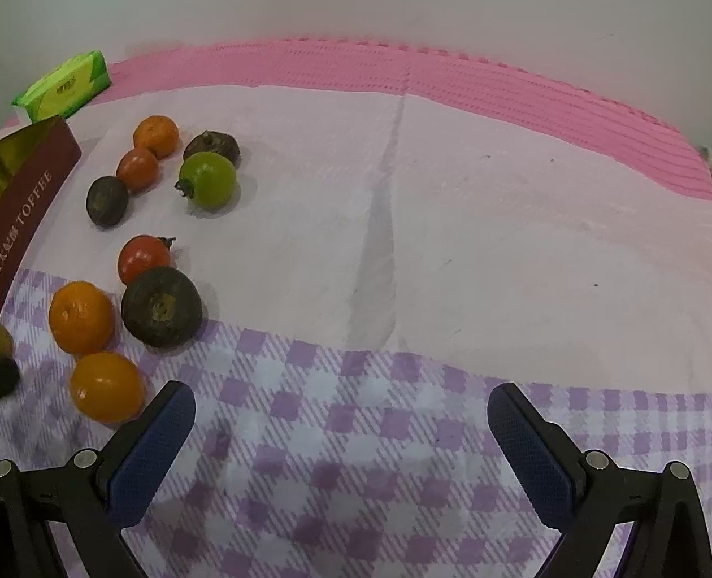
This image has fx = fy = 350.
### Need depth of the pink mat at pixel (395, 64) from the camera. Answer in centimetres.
Around 33.3 centimetres.

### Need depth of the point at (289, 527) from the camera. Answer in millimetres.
Around 120 millimetres.

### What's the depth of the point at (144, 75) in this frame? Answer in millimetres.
Around 339 millimetres.

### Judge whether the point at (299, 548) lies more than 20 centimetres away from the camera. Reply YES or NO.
NO.

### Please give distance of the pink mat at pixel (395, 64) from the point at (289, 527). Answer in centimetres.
Around 41.8 centimetres.

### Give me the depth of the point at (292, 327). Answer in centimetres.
Around 16.9 centimetres.

